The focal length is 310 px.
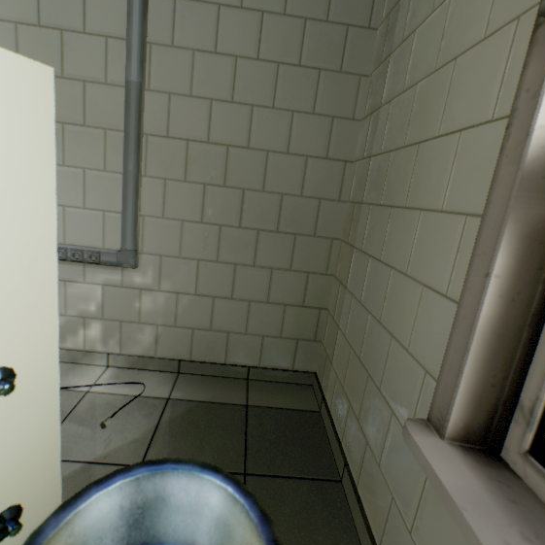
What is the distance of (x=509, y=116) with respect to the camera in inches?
29.8

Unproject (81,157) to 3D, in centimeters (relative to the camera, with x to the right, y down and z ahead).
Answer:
(-119, -71, 187)

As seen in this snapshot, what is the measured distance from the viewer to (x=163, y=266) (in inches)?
81.6

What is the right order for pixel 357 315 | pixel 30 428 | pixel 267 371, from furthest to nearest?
1. pixel 267 371
2. pixel 357 315
3. pixel 30 428

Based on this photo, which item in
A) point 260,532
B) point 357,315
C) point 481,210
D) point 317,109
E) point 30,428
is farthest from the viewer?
point 317,109

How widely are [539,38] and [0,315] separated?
1.26 metres

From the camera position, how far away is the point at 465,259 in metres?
0.89

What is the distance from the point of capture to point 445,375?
2.95 ft

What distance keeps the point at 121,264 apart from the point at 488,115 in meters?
1.99

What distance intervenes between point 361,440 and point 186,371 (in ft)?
4.29

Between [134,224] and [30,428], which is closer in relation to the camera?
[30,428]

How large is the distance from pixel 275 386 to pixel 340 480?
2.55 feet

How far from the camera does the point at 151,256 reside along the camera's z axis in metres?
2.05

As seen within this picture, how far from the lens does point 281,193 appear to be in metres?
2.00

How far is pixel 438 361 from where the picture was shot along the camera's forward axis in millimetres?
971

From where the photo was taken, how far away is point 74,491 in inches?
53.0

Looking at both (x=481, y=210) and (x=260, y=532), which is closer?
(x=260, y=532)

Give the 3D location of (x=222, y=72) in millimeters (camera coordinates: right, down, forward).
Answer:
(-296, -1192, 1797)

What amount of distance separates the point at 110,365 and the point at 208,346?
0.71m

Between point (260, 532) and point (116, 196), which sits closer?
point (260, 532)

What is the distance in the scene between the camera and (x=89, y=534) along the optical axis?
1.73 feet

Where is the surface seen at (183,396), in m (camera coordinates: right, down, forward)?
(-0.58, 0.80, 2.02)

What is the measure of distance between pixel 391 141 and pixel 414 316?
0.84 m
